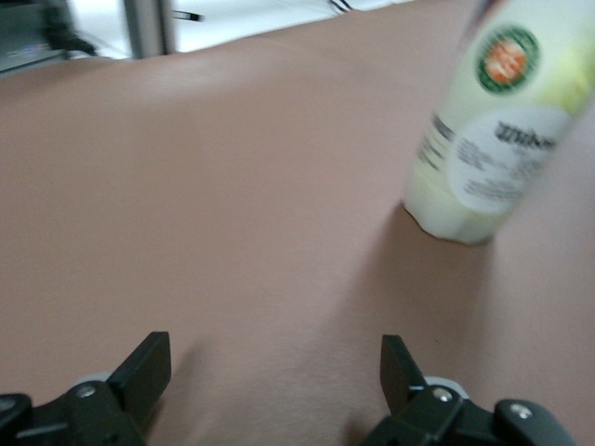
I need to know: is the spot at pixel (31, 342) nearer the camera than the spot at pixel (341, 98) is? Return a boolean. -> True
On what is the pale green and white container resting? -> The container is resting on a smooth, pinkish-tan surface.
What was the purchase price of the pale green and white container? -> The price of the container cannot be determined from this photo.
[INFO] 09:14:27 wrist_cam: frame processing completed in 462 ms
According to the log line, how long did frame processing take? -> 462 ms
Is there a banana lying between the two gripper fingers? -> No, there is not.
